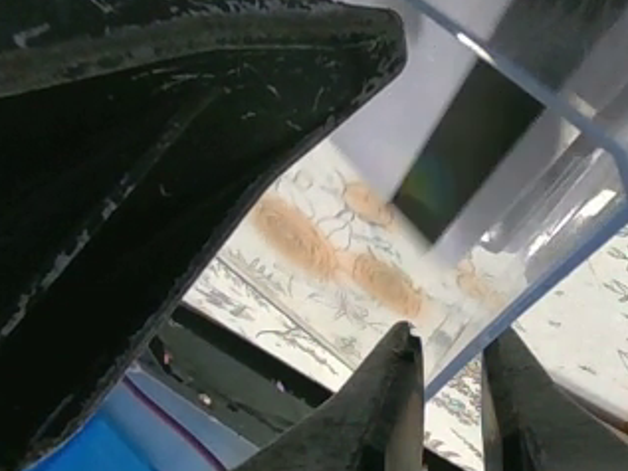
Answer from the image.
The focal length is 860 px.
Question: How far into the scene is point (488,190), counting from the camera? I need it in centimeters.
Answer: 15.0 centimetres

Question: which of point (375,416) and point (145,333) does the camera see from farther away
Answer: point (145,333)

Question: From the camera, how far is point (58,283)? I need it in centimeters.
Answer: 11.8 centimetres

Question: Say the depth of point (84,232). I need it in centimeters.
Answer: 10.1 centimetres

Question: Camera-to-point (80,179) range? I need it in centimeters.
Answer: 10.2 centimetres

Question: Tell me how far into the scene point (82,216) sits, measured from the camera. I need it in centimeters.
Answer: 10.1 centimetres

